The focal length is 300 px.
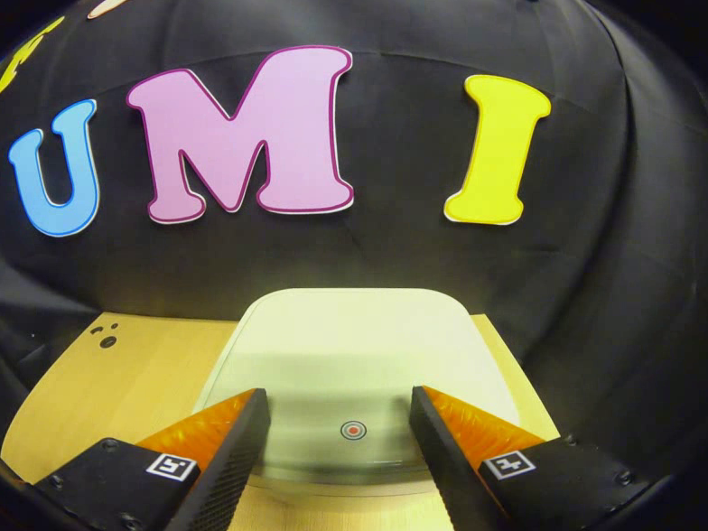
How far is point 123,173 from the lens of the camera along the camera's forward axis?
36.2 cm

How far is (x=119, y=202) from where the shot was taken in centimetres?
39.4

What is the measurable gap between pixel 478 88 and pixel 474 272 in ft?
1.261

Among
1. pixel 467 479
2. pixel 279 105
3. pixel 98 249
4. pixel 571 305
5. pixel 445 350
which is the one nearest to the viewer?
pixel 467 479

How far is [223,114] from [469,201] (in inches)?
16.08

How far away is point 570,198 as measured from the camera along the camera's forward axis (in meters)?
0.432

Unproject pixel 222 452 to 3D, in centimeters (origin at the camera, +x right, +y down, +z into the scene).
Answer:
(-4.6, 7.6, 7.5)

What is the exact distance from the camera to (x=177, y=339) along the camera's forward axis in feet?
1.961

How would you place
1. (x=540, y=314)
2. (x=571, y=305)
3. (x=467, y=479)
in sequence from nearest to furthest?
(x=467, y=479) → (x=571, y=305) → (x=540, y=314)

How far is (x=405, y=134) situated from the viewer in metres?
0.372

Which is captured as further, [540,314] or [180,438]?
[540,314]

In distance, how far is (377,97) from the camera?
0.336 meters

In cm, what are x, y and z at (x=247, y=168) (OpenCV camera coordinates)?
(-15.6, -16.6, 39.1)

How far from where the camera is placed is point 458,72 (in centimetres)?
30.8

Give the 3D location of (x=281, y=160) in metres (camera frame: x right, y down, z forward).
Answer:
(-0.103, -0.175, 0.388)

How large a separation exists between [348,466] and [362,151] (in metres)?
0.409

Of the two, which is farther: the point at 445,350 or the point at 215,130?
the point at 215,130

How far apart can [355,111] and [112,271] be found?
639 mm

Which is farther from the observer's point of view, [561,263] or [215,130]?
[561,263]

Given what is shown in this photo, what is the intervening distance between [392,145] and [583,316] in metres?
0.610

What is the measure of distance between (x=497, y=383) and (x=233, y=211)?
0.443 m

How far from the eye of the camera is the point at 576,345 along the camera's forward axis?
1.754 ft

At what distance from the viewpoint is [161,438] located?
74mm
